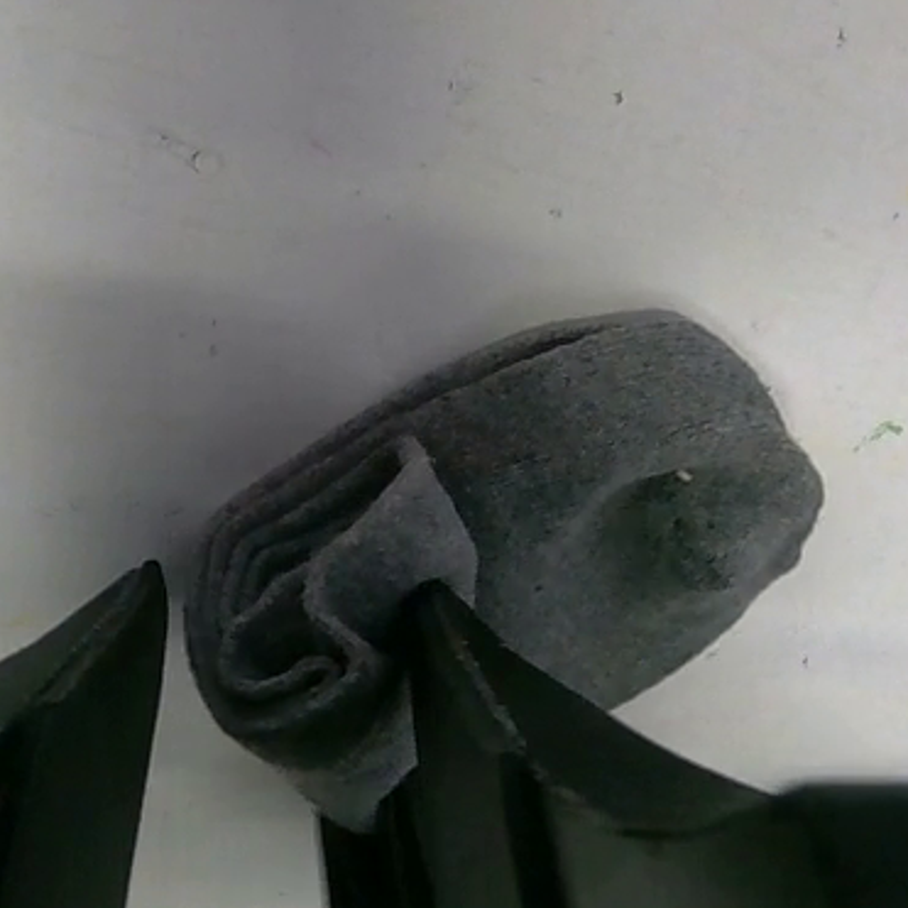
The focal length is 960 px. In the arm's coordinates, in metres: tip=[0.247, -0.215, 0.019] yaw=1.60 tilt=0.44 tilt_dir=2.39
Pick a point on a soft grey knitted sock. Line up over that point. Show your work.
Soft grey knitted sock: pixel (603, 480)
Where the gripper would land: (286, 594)
Offset right in the picture ≈ 0.052 m
Offset up in the picture ≈ 0.012 m
Picture right, in the arm's axes = (cos(yaw), sin(yaw)) = (cos(1.60), sin(1.60)) = (-0.029, 1.000)
Picture up, in the arm's axes = (-sin(yaw), cos(yaw)) = (-1.000, -0.029)
Move = offset right · picture right + offset up · picture up = 0.052 · (-0.029, 1.000) + 0.012 · (-1.000, -0.029) = (-0.014, 0.052) m
New position = tip + move = (0.247, -0.215) + (-0.014, 0.052) = (0.233, -0.163) m
Length of the move = √((-0.014)² + 0.052²) = 0.054 m
Lined up before the move (within 0.02 m)? 0.054 ≥ 0.02, so no
